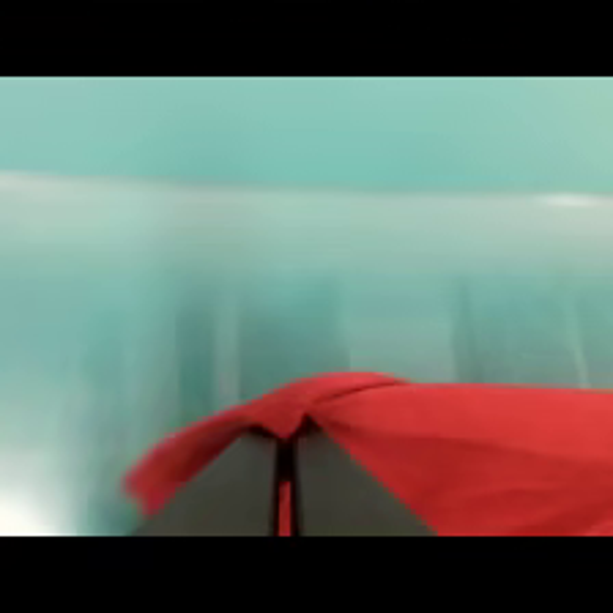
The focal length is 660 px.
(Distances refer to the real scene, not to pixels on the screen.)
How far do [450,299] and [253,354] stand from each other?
0.138m

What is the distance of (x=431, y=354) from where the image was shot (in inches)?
16.40

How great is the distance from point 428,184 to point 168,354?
0.702ft

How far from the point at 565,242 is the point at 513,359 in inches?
4.10

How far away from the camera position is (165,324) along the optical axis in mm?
387

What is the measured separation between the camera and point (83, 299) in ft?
1.257

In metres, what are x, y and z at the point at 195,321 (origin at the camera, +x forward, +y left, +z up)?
(0.390, 0.054, -0.003)

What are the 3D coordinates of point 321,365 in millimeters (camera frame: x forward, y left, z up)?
(398, -22, -29)

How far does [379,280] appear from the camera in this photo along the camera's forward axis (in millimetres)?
425

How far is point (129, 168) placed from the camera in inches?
16.00

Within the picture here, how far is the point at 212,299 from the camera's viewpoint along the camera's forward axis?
1.301 ft

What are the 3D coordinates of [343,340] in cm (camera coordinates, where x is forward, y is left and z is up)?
(40.6, -3.5, -1.5)

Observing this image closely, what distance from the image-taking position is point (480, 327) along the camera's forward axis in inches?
16.99

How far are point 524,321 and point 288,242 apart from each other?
0.549ft

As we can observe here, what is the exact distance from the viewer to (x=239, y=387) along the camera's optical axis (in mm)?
382

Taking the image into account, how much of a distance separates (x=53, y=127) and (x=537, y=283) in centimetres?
33.1

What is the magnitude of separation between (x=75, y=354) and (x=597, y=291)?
0.353 meters

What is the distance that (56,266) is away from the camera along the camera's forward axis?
38.7 centimetres
